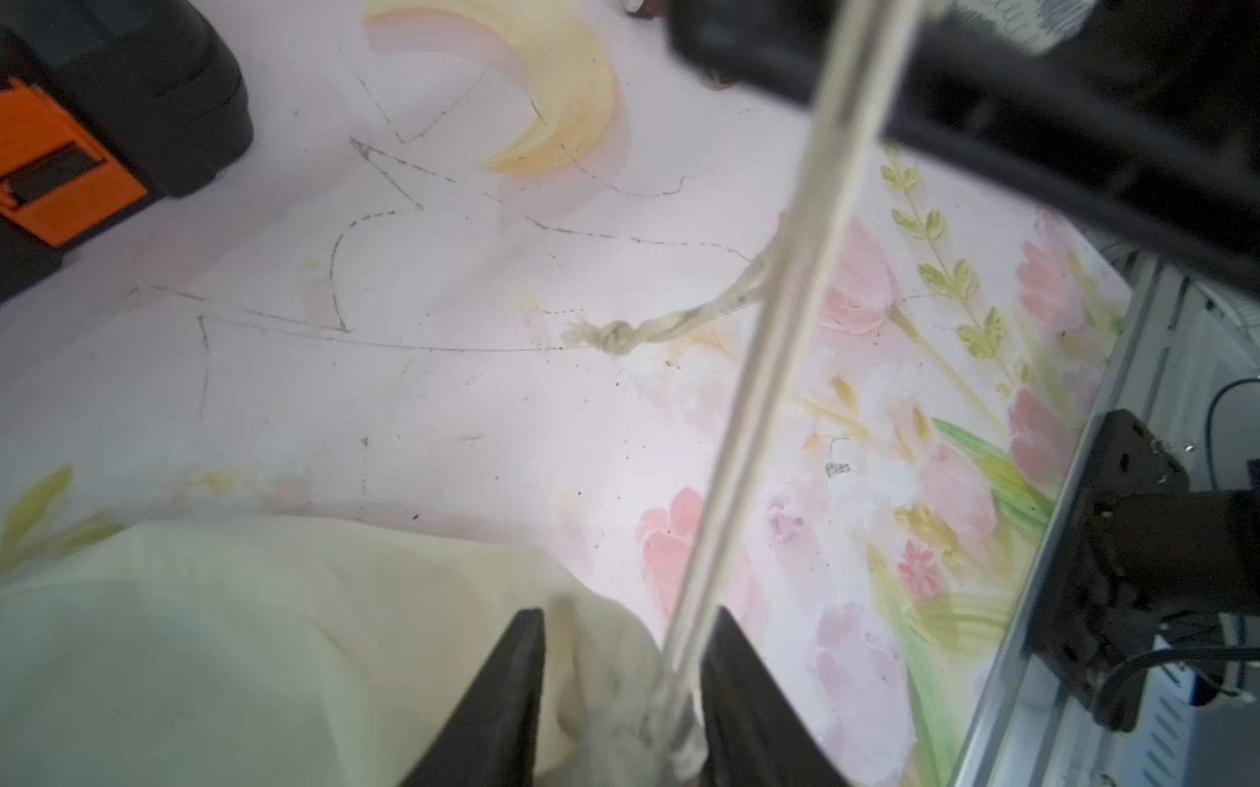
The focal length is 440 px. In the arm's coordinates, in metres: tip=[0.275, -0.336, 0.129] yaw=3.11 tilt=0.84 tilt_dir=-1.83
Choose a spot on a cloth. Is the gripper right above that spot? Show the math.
Cloth: pixel (177, 651)
Where the gripper would land: (559, 590)
Gap right in the image ≈ -0.137 m
Gap up in the image ≈ -0.016 m
Image right, in the arm's axes = (cos(yaw), sin(yaw)) = (cos(3.11), sin(3.11)) = (-1.000, 0.032)
Image up, in the arm's axes = (-sin(yaw), cos(yaw)) = (-0.032, -1.000)
Move = gap right × image right + gap up × image up = -0.137 × (-1.000, 0.032) + (-0.016) × (-0.032, -1.000) = (0.138, 0.012) m
Target = tip + move = (0.275, -0.336) + (0.138, 0.012) = (0.413, -0.324) m
Distance to move = √(0.138² + 0.012²) = 0.139 m
Lined up (within 0.02 m)? 0.139 ≥ 0.02, so no
